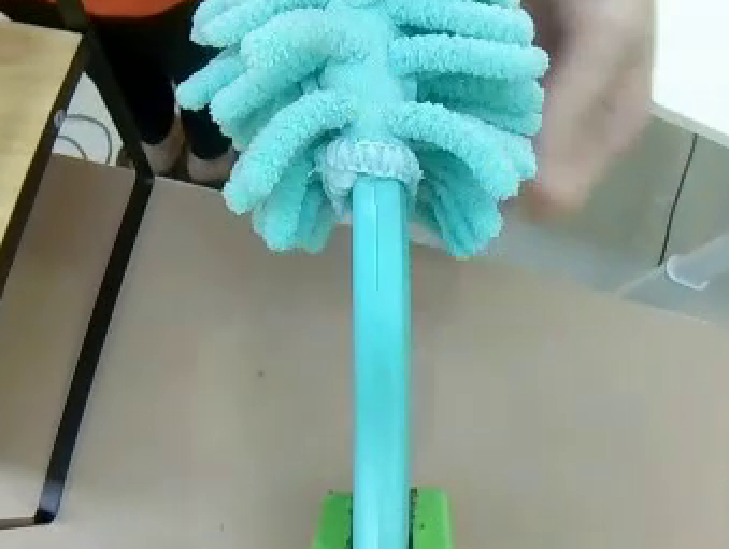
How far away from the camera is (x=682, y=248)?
1.451 meters

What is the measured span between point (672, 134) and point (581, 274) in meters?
0.390

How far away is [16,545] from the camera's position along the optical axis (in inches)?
15.01

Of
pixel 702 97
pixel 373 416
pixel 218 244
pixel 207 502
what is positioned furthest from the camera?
pixel 702 97

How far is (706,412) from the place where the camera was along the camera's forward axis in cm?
44.2

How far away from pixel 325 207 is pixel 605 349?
1.132 ft

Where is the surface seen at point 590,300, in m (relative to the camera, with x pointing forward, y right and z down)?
(0.451, 0.136, 0.015)

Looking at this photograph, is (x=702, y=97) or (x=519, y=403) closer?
(x=519, y=403)

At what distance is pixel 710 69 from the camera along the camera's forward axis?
0.510 meters

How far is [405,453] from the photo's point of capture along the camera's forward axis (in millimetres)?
122

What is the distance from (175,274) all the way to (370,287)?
12.71 inches

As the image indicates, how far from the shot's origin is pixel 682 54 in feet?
1.671

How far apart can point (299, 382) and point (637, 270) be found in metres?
1.143

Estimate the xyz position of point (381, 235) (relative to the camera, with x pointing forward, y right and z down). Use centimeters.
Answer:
(12.4, 0.3, -0.6)

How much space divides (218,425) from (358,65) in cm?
31.8

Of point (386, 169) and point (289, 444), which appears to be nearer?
point (386, 169)

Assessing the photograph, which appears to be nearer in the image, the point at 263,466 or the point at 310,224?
the point at 310,224

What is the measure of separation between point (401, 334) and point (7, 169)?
0.680 feet

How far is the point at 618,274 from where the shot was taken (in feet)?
4.641

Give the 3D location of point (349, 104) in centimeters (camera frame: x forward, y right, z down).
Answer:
(12.3, -0.2, -2.8)

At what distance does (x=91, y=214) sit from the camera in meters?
0.432

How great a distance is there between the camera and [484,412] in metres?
0.428

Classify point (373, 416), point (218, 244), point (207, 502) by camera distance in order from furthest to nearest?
point (218, 244) > point (207, 502) > point (373, 416)
